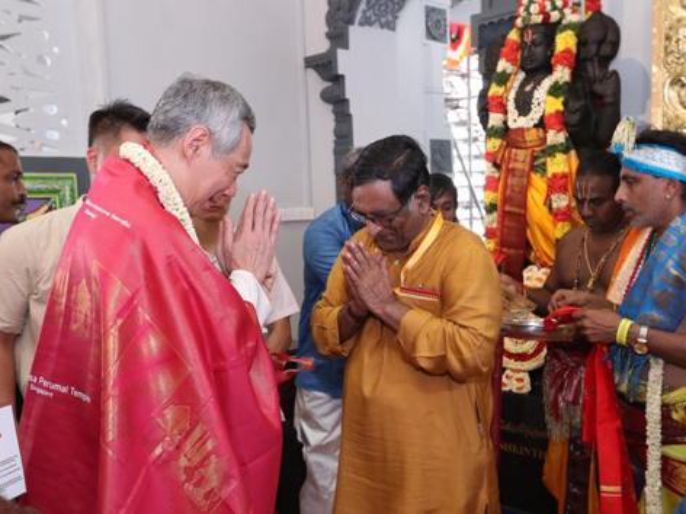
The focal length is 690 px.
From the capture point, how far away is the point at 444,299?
2119 mm

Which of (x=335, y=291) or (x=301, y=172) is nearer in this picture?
(x=335, y=291)

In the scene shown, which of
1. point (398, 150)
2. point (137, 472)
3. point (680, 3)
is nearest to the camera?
point (137, 472)

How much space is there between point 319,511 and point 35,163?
295 centimetres

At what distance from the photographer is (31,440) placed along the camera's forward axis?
5.39 feet

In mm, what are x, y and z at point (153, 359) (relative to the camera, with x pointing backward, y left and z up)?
(-1505, 412, -223)

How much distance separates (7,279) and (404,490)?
1.34m

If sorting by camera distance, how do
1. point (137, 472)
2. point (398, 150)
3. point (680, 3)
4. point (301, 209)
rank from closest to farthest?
point (137, 472), point (398, 150), point (680, 3), point (301, 209)

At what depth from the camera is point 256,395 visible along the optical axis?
66.2 inches

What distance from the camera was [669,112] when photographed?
3.98 meters

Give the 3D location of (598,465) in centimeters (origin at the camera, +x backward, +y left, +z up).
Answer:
(-255, -95, -77)

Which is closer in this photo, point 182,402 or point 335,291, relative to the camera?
point 182,402

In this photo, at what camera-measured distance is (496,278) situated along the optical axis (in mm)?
2128

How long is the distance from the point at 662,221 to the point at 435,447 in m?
1.11

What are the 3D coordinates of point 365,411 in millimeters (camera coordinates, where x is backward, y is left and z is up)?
(-2159, -71, -484)

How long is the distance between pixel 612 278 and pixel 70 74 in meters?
3.77

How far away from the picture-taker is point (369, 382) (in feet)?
7.10

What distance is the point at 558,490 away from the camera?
2.94 meters

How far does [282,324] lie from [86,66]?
9.22ft

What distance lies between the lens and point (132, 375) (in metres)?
1.50

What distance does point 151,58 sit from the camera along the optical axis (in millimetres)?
5049

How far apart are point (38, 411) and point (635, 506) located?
1.95 metres

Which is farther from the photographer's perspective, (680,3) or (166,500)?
(680,3)
